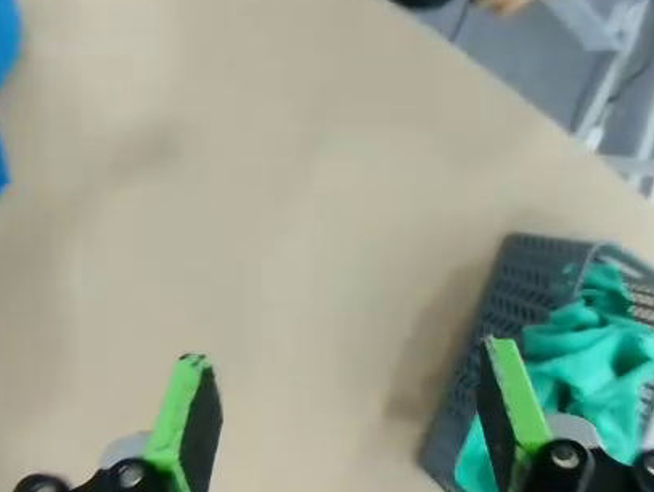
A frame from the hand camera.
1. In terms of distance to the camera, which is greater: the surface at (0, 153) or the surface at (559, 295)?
The surface at (559, 295).
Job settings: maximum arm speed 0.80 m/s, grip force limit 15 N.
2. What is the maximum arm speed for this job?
The maximum arm speed is 0.80 m/s.
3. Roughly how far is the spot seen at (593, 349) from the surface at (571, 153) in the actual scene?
27.7 cm.
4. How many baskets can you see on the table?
There is one basket on the table.
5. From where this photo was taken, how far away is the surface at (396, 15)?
50.2 cm.
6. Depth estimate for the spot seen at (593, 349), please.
42.4 cm.
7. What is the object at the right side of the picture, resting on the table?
A grey basket holding green cloth.
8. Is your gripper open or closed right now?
It is open.
